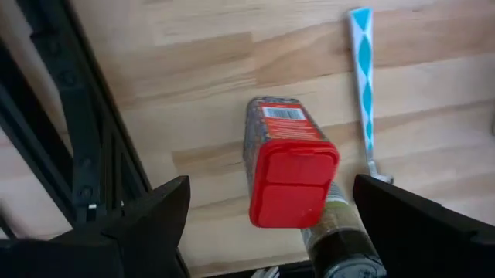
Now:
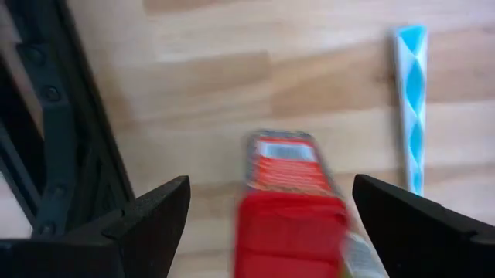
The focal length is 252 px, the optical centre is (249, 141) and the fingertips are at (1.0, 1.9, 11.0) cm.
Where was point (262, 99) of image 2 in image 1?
[247, 72]
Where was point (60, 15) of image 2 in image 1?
[64, 4]
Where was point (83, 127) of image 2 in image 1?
[97, 107]
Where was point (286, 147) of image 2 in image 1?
[281, 109]
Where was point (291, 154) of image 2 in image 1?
[286, 115]
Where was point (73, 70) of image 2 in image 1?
[82, 57]
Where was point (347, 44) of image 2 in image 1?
[314, 24]
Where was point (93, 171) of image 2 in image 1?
[109, 144]
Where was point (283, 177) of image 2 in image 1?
[285, 130]
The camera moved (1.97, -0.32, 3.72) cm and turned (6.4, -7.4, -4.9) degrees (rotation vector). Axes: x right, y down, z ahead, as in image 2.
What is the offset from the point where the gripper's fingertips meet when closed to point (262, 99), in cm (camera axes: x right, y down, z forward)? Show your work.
Same point in image 1: (247, 72)
Lens distortion: small
With the camera's turn undone = (247, 72) rotated by (-6.4, 7.4, 4.9) degrees = (284, 102)
Disparity in x = 284 - 262 = 22 px
Pixels from centre = 284 - 249 = 35 px
Depth = (focal length * move right - pixels from centre * move ahead) / disparity = (252 * 1.97 - 35 * 3.72) / 22 = (496.44 - 130.2) / 22 = 366.24 / 22 = 16.6 cm
Right of the camera = (x - centre x) * depth / focal length = (262 - 249) * 16.6 / 252 = 0.9 cm
Down from the camera = (y - centre y) * depth / focal length = (99 - 141) * 16.6 / 252 = -2.8 cm
Offset = (right, down, depth) - fingertips = (0.9, -2.8, 16.6) - (1.0, 1.9, 11.0) = (-0.1, -4.7, 5.6) cm
Between the fingers? no
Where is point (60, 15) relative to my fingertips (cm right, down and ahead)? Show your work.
Same point in image 1: (64, 4)
Lens distortion: small
With the camera's turn undone = (64, 4) rotated by (-6.4, 7.4, 4.9) degrees = (127, 35)
Disparity in x = 127 - 60 = 67 px
Pixels from centre = 127 - 249 = -122 px
Depth = (focal length * move right - pixels from centre * move ahead) / disparity = (252 * 1.97 - (-122) * 3.72) / 67 = (496.44 - (-453.84)) / 67 = 950.28 / 67 = 14.2 cm
Right of the camera: about -10.8 cm
Down from the camera: about -7.3 cm
Offset = (right, down, depth) - fingertips = (-10.8, -7.3, 14.2) - (1.0, 1.9, 11.0) = (-11.8, -9.2, 3.2) cm
Between the fingers? no
